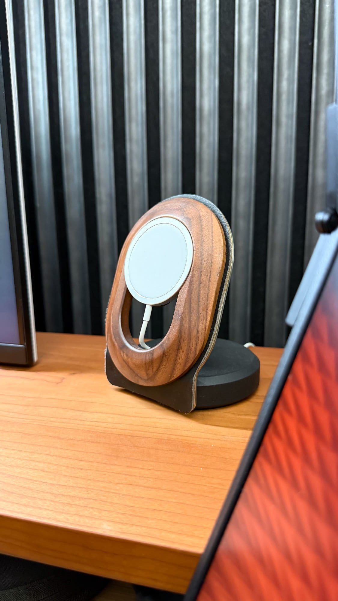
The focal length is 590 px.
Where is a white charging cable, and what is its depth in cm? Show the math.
Position in the image: (145, 325)
Edge pixels: (142, 348), (148, 304)
Size in pixels = sqrt((148 - 142)**2 + (348 - 304)**2) = 44 px
True size ~ 2.8 cm
Distance = focal length * true size / size in pixels = 590 * 2.8 / 44 = 37.5 cm
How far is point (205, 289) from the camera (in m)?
0.345
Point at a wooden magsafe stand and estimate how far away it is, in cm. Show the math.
Position in the image: (190, 327)
Edge pixels: (178, 410), (190, 197)
Size in pixels = sqrt((190 - 178)**2 + (410 - 197)**2) = 213 px
True size ~ 12.9 cm
Distance = focal length * true size / size in pixels = 590 * 12.9 / 213 = 35.7 cm
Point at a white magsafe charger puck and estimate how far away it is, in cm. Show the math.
Position in the image: (158, 260)
Edge pixels: (144, 303), (172, 218)
Size in pixels = sqrt((172 - 144)**2 + (303 - 218)**2) = 89 px
True size ~ 5.6 cm
Distance = focal length * true size / size in pixels = 590 * 5.6 / 89 = 37.1 cm
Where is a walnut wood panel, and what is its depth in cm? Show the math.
Position in the image: (187, 301)
Edge pixels: (142, 382), (205, 207)
Size in pixels = sqrt((205 - 142)**2 + (382 - 207)**2) = 186 px
True size ~ 11.1 cm
Distance = focal length * true size / size in pixels = 590 * 11.1 / 186 = 35.2 cm
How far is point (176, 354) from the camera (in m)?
0.346
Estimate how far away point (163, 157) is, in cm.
50.7
